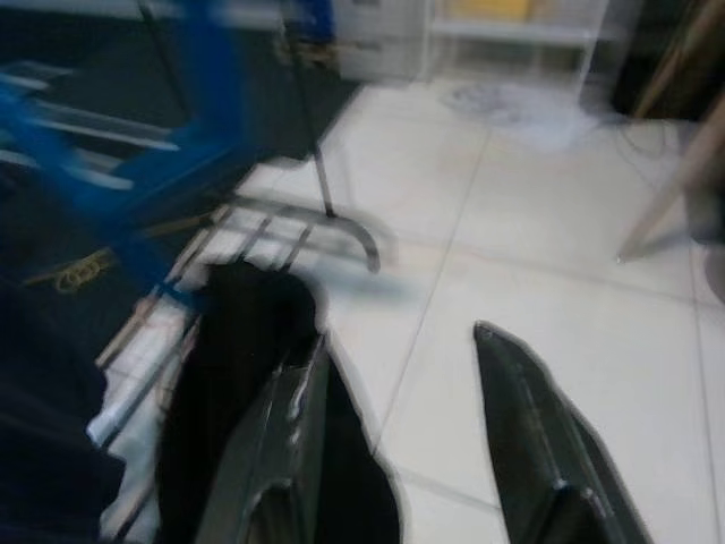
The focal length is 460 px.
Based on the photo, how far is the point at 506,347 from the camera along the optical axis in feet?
0.311

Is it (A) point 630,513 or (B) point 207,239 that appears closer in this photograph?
(A) point 630,513

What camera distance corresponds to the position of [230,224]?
1.171 meters

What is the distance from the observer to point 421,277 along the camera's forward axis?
1.016 metres

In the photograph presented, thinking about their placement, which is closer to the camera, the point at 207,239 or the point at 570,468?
the point at 570,468

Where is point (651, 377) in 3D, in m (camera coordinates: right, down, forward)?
(0.524, 0.196, 0.849)

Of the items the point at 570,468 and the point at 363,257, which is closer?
the point at 570,468

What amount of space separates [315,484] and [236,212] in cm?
118.5

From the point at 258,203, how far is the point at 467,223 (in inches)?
19.39

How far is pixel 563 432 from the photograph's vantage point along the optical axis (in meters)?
0.071

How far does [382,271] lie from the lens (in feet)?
3.397

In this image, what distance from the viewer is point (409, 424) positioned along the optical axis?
0.815 metres

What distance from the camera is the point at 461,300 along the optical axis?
96.8 cm

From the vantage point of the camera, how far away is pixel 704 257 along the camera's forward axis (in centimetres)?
100.8

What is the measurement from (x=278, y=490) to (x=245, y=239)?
111.8cm

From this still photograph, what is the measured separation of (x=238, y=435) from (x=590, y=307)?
985 millimetres

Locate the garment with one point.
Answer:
[233, 374]

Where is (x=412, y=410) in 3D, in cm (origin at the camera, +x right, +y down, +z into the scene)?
(8.0, 25.0, 82.9)
